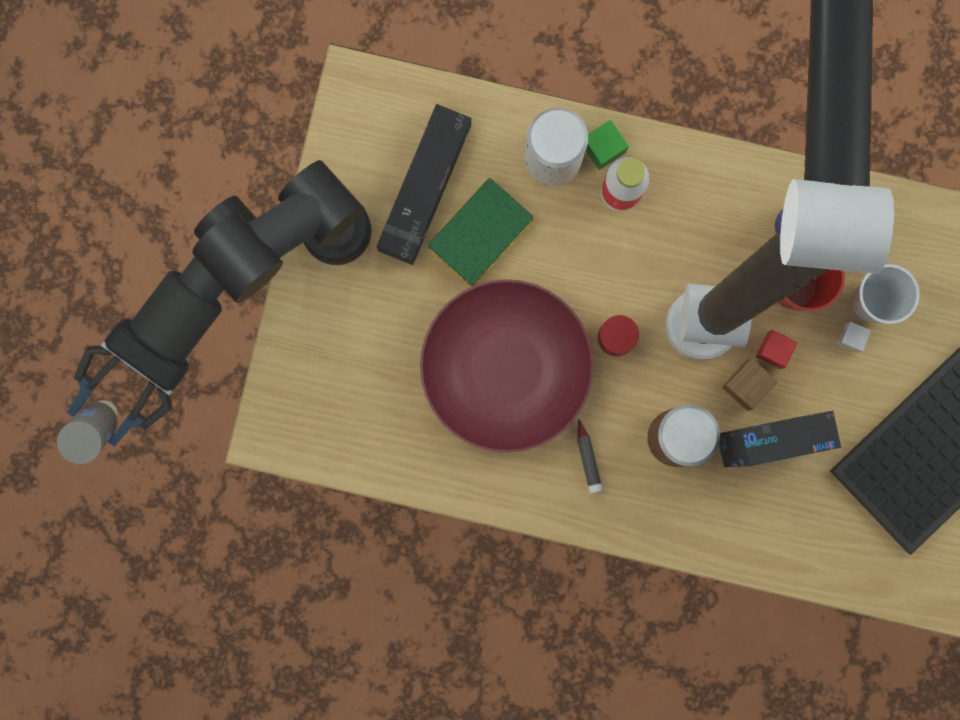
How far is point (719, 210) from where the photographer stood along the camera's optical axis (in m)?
1.87

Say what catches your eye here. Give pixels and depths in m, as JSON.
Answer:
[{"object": "bowl", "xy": [506, 365], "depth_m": 1.852}, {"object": "sponge", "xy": [480, 232], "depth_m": 1.842}]

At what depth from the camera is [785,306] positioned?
6.038ft

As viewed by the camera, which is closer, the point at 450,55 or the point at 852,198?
the point at 852,198

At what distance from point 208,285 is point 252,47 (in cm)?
120.8

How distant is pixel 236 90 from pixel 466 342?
1137 millimetres

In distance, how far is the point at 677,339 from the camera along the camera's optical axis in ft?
5.98

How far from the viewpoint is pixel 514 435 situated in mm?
1829

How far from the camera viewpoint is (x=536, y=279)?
1.86m

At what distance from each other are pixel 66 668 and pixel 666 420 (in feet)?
4.69

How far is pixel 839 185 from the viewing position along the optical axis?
114.5 centimetres

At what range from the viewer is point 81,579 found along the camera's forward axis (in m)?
2.75

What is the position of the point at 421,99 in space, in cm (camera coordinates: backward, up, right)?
(-187.8, 30.2, -6.8)

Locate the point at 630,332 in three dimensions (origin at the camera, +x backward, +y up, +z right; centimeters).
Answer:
(-181.9, 3.1, 16.9)

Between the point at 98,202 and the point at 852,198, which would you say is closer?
the point at 852,198

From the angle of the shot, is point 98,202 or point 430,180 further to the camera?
point 98,202

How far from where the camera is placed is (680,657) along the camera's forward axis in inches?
108.06

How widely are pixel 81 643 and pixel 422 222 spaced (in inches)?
50.08
